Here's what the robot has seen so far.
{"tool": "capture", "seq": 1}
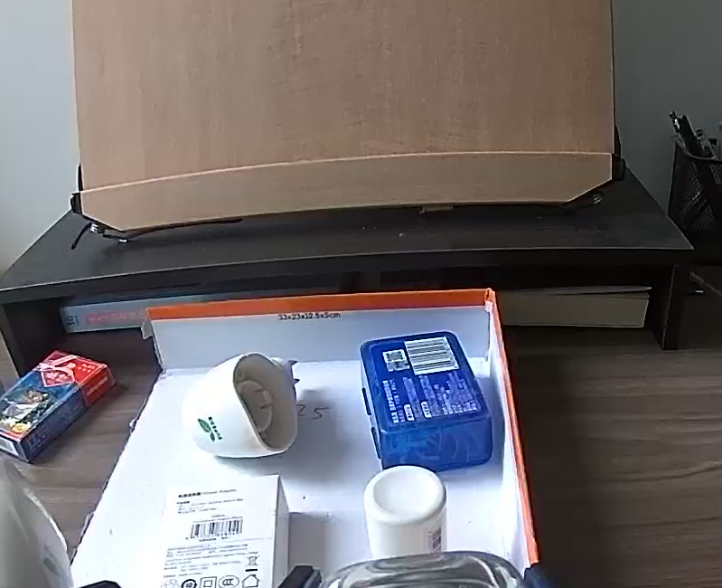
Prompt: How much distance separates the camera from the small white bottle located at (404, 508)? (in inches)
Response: About 9.8 inches

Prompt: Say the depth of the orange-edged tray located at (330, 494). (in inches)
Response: About 13.2 inches

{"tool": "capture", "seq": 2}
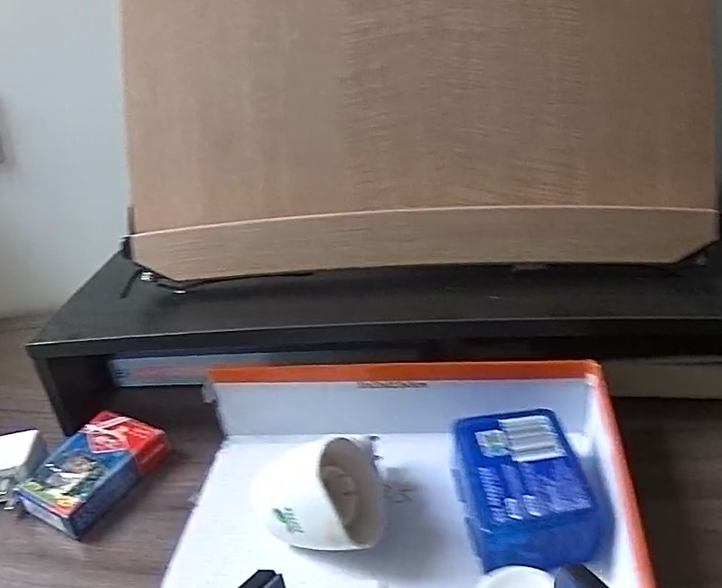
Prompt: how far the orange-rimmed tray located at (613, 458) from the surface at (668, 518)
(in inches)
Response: About 2.4 inches

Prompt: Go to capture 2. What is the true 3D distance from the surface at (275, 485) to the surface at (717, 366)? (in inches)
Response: About 10.9 inches

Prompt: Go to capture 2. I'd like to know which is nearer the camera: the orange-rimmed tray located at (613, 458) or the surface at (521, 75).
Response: The orange-rimmed tray located at (613, 458)

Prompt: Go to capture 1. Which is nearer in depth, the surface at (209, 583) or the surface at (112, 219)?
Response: The surface at (209, 583)

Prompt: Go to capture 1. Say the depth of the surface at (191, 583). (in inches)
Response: About 10.2 inches

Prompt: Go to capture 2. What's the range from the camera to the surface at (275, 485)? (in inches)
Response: About 12.0 inches

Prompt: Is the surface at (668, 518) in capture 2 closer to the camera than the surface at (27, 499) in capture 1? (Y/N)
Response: N

